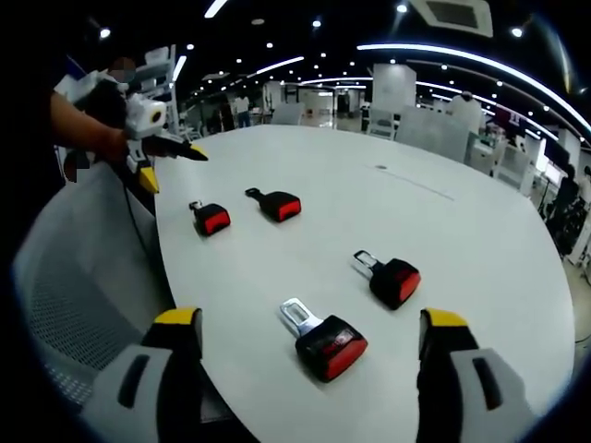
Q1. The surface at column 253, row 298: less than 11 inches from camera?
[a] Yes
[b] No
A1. a

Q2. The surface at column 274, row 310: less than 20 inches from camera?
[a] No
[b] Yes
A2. b

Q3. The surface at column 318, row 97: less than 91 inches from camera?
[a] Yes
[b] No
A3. b

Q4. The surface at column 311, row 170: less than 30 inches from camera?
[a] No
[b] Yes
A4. b

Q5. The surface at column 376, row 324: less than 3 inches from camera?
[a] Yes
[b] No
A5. b

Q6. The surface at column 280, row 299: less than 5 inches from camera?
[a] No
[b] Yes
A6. a

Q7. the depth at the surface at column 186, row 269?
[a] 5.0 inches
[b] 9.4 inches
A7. b

